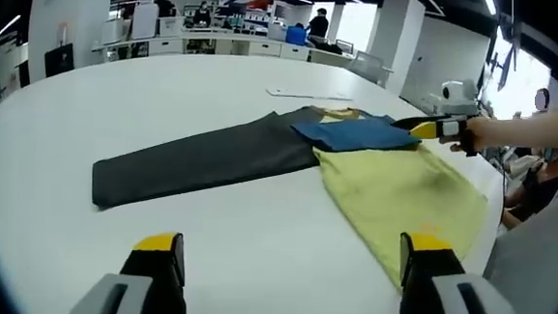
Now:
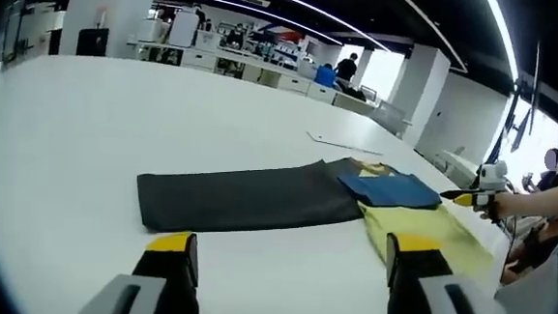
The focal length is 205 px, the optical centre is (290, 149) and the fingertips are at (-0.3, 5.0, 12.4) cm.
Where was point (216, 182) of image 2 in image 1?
[162, 152]
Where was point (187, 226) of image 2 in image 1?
[131, 197]
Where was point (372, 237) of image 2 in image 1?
[327, 183]
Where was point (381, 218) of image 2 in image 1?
[338, 162]
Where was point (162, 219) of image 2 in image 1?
[112, 196]
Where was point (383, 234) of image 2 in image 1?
[340, 180]
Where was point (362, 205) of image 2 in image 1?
[317, 150]
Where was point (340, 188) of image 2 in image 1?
[295, 137]
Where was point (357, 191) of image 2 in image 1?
[311, 137]
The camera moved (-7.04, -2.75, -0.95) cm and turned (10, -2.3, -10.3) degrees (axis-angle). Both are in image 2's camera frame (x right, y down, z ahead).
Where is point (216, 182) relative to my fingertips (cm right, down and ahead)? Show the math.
Match in image 1: (162, 152)
Lens distortion: too large to triangulate
Estimated depth ≈ 25.7 cm
Right of the camera ≈ -9.8 cm
Down from the camera ≈ 4.3 cm
From the fingertips = (right, down, depth) - fingertips = (-9.8, 4.3, 25.7) - (-0.3, 5.0, 12.4) = (-9.5, -0.7, 13.3) cm
Between the fingers? no
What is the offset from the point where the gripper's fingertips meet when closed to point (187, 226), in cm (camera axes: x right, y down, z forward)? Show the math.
Match in image 1: (131, 197)
Lens distortion: too large to triangulate
Estimated depth ≈ 17.7 cm
Right of the camera ≈ -10.4 cm
Down from the camera ≈ 7.8 cm
From the fingertips = (right, down, depth) - fingertips = (-10.4, 7.8, 17.7) - (-0.3, 5.0, 12.4) = (-10.1, 2.8, 5.3) cm
Between the fingers? no
